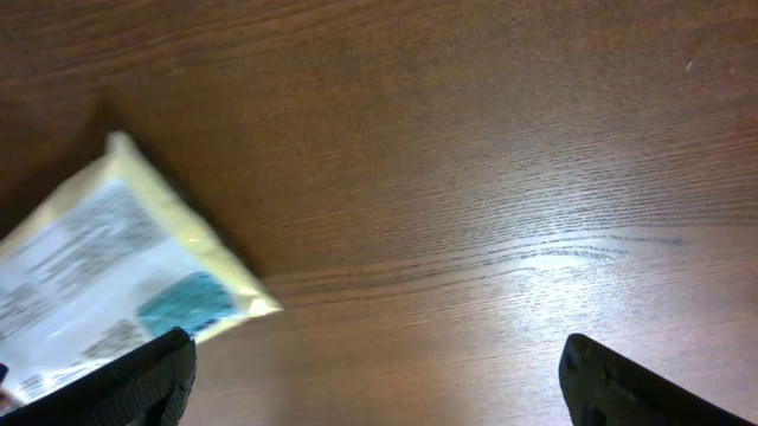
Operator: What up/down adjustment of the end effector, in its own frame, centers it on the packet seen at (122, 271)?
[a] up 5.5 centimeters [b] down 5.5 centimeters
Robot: b
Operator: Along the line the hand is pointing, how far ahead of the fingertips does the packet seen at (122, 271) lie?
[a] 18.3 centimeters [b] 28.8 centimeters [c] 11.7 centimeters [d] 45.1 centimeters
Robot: c
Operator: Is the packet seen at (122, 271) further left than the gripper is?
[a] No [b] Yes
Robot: b
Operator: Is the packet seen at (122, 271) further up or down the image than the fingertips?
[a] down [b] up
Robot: b
